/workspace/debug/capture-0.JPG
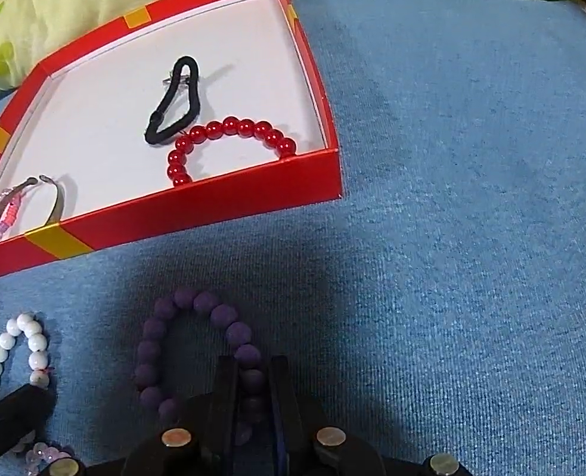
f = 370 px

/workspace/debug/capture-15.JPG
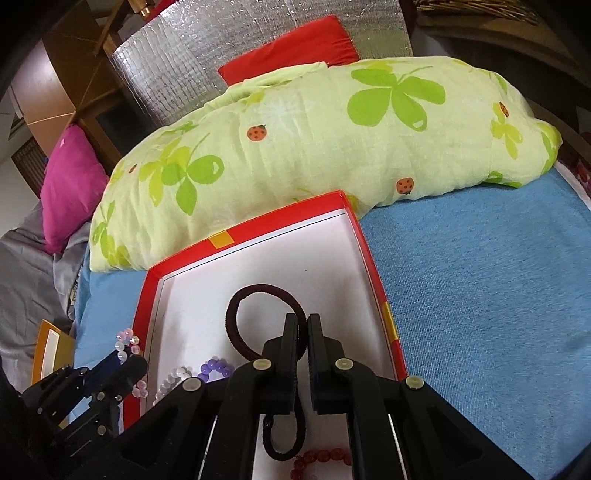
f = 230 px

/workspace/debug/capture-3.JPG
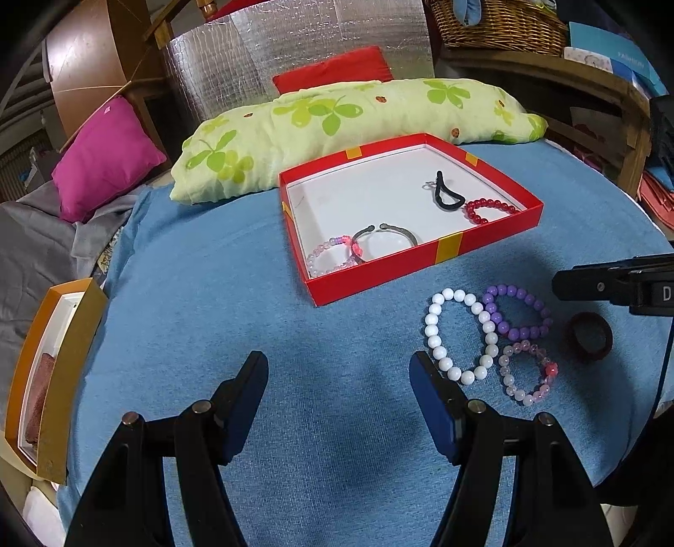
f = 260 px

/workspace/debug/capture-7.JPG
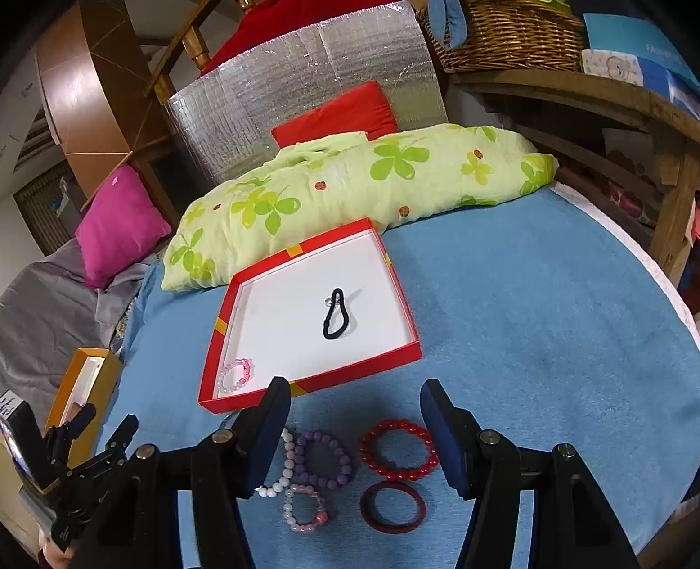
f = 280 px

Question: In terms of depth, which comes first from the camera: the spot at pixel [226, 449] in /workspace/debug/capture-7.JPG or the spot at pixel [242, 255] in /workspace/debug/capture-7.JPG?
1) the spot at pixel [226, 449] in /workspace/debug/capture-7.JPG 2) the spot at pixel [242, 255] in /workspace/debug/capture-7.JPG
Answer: 1

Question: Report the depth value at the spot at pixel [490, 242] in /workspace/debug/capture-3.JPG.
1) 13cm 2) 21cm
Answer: 2

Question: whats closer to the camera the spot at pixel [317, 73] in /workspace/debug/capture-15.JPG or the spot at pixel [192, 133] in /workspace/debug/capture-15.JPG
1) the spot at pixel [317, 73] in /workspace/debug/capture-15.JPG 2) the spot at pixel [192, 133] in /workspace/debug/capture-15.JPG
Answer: 1

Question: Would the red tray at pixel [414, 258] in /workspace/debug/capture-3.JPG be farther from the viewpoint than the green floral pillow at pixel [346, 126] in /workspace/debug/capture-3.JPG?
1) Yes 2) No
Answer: 2

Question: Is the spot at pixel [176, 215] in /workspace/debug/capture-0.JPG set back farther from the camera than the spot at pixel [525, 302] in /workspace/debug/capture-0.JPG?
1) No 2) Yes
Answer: 2

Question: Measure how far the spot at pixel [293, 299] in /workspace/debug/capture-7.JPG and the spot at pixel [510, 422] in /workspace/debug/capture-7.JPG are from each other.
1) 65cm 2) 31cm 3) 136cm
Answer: 2

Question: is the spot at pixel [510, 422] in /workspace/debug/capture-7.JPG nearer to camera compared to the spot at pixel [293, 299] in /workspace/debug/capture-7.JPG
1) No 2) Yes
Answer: 2

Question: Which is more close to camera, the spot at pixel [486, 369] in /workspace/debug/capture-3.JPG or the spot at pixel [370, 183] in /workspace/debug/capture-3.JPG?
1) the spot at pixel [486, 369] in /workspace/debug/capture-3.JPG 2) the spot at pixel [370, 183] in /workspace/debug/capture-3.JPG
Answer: 1

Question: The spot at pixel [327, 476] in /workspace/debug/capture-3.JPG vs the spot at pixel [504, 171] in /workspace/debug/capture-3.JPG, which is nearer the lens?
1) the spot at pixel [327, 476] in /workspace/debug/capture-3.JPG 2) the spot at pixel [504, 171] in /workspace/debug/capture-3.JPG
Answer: 1

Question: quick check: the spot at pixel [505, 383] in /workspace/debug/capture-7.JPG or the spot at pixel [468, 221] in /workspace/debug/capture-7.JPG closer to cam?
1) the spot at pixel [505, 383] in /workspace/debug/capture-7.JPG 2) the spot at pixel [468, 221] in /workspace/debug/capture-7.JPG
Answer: 1

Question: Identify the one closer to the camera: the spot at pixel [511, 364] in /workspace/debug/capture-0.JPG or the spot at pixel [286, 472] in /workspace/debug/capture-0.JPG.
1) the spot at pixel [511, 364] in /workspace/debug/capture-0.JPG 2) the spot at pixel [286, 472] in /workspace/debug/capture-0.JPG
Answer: 2

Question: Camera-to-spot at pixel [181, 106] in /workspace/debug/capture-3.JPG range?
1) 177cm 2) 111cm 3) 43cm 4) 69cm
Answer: 4

